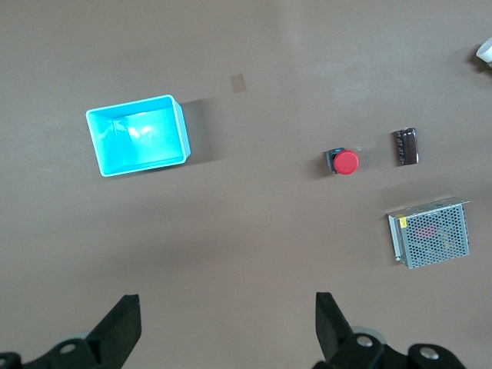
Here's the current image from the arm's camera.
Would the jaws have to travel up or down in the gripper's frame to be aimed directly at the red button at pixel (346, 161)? Up
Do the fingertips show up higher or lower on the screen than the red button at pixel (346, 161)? Lower
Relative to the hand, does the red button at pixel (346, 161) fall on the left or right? Right
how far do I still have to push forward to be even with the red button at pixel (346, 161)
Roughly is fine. About 0.32 meters
